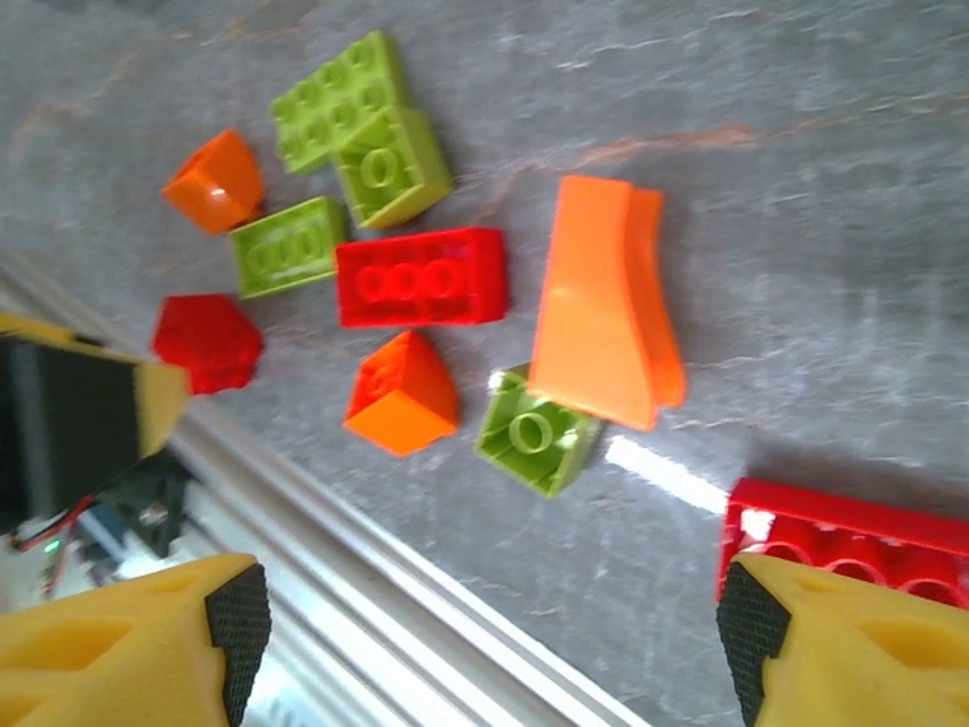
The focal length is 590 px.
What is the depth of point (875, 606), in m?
0.072
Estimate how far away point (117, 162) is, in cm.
34.1
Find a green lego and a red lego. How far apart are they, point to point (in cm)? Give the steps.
Green lego: pixel (539, 439), depth ≈ 19.1 cm
Red lego: pixel (432, 279), depth ≈ 20.3 cm
Difference in the image plane ≈ 6.4 cm
Depth difference = 20.3 - 19.1 = 1.2 cm
Total distance = sqrt(difference in the image plane^2 + depth difference^2) = sqrt(6.4^2 + 1.2^2) = 6.5 cm
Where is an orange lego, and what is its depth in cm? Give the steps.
Location: (607, 362)
Edges: (601, 417), (638, 190)
Apparent size = sqrt((638 - 601)^2 + (417 - 190)^2) = 230 px
Physical size ≈ 6.3 cm
Distance = focal length * physical size / apparent size = 590 * 6.3 / 230 = 16.2 cm
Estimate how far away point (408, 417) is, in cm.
21.7
